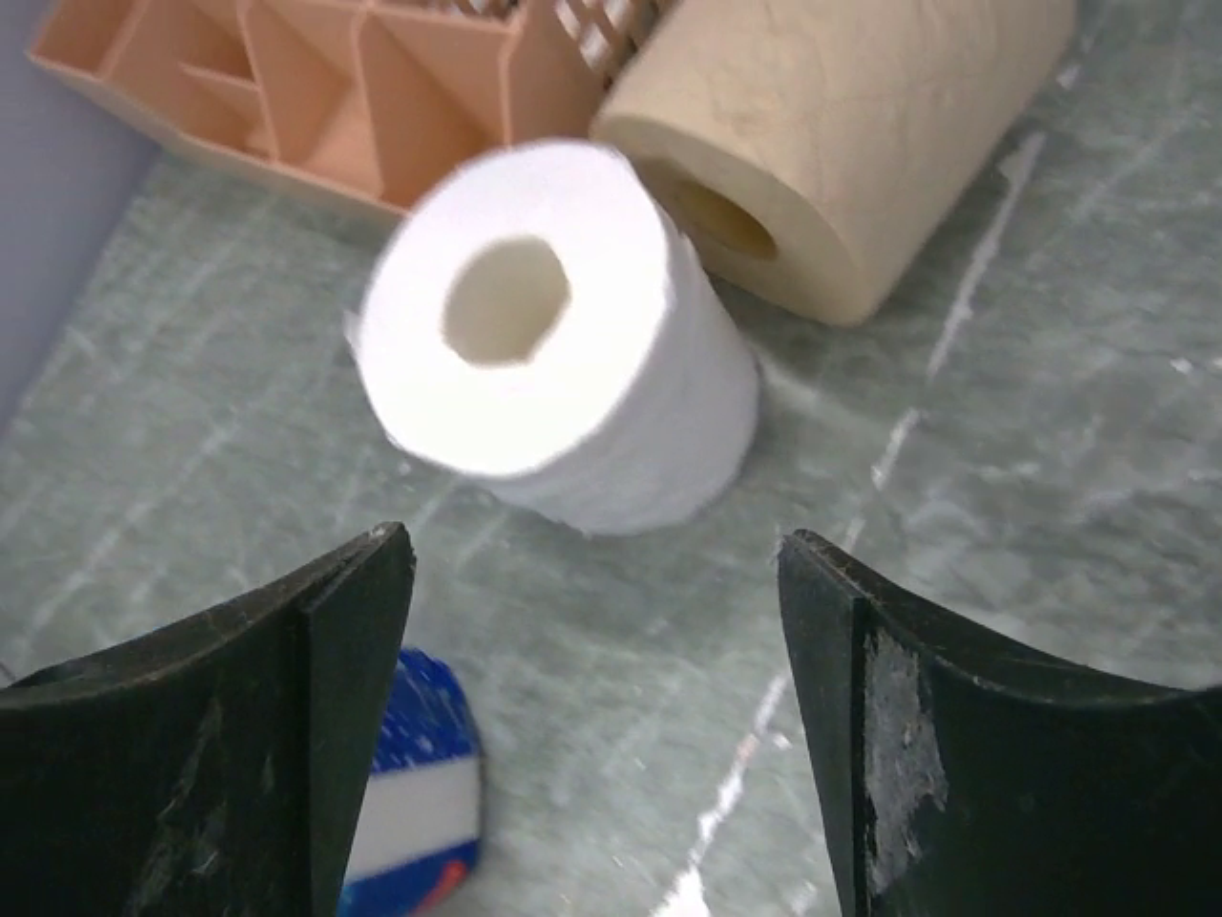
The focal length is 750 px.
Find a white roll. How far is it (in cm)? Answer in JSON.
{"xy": [548, 348], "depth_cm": 20.6}
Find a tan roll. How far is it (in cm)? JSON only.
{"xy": [808, 134], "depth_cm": 19.7}
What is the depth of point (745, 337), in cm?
29.6
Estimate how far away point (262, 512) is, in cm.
37.3
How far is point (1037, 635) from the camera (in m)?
0.232
